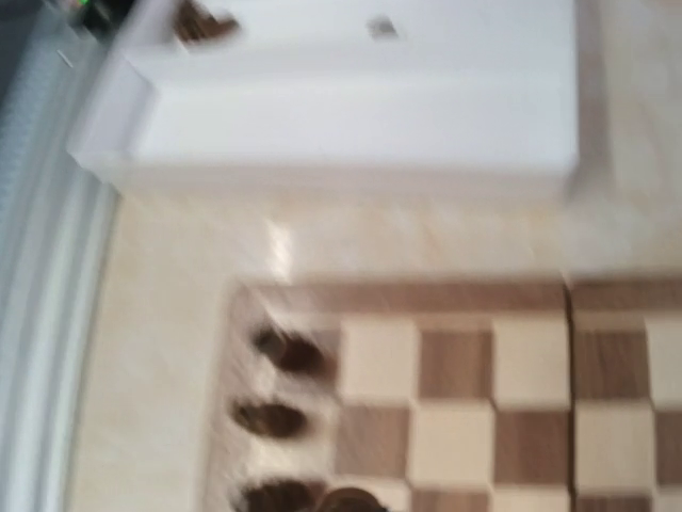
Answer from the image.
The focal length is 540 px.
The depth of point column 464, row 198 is 0.252 m.
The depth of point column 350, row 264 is 0.258 m.
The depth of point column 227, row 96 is 0.322 m.
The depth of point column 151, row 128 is 0.331 m.
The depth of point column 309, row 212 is 0.275 m.
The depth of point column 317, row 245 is 0.266 m.
